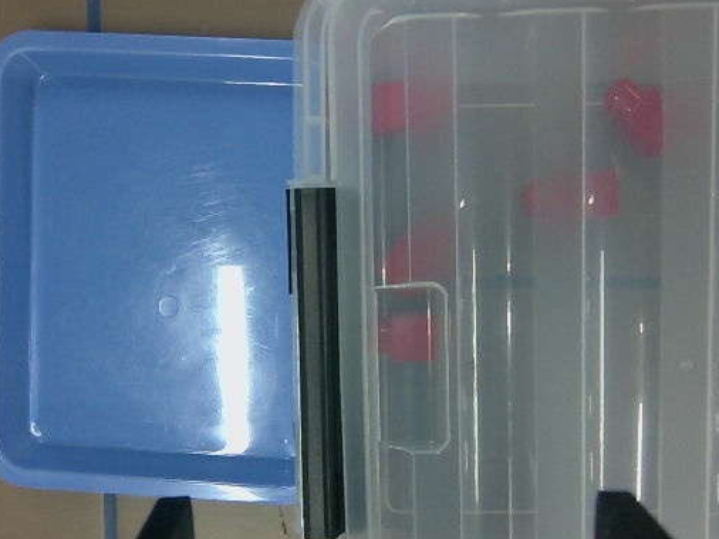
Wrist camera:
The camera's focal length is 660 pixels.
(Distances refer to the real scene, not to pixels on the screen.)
<question>How much is the distance from pixel 185,275 to pixel 101,104? Roughly is fine. Say it as you would aloud.</question>
<answer>six inches</answer>
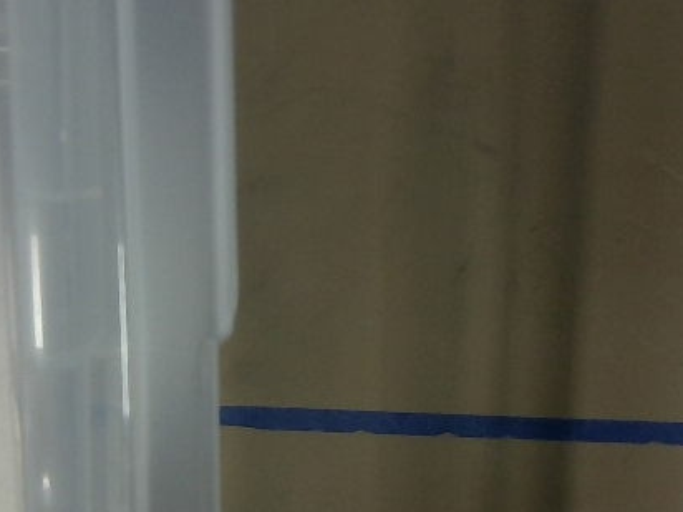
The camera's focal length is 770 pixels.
<question>How much is the distance from pixel 546,237 to pixel 453,327? Roughly is fine. Say it as you would aloud.</question>
<answer>two inches</answer>
